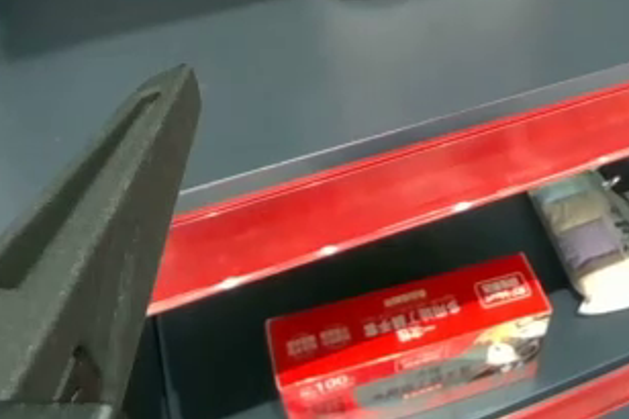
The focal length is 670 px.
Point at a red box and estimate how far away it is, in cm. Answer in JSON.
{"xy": [391, 352], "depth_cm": 56.7}
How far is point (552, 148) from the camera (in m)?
0.345
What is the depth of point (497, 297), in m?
0.598
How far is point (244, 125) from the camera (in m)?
0.328
